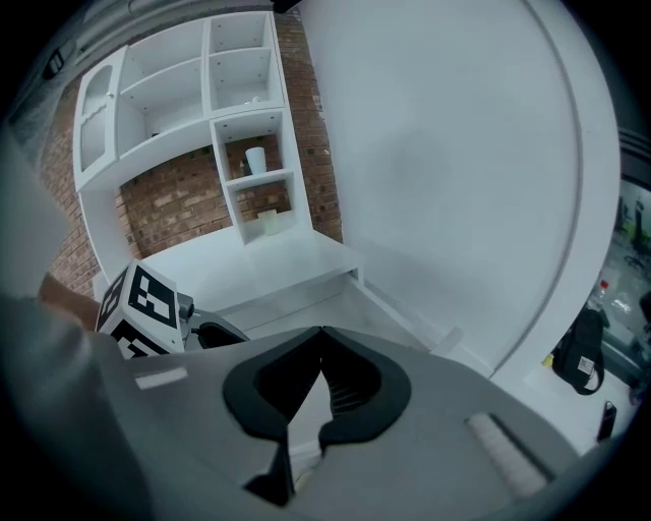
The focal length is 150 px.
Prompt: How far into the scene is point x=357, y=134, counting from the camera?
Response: 61.7 centimetres

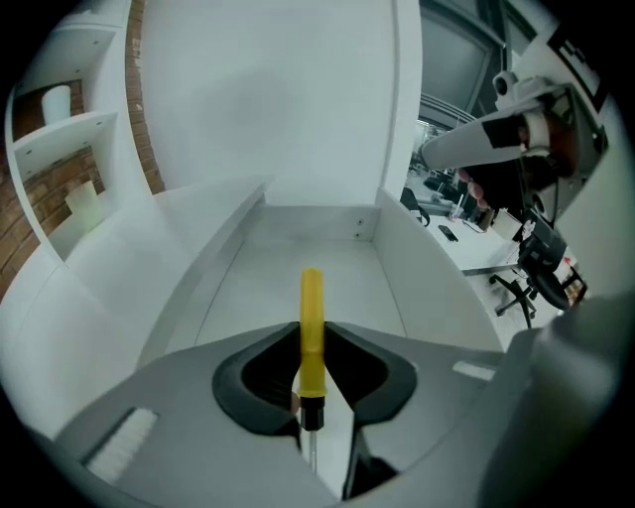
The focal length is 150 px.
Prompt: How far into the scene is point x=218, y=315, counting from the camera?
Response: 19.3 centimetres

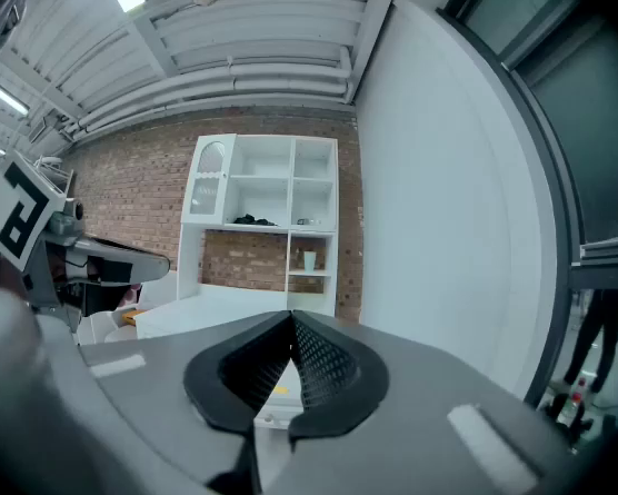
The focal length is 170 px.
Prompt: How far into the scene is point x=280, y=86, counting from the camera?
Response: 105.1 centimetres

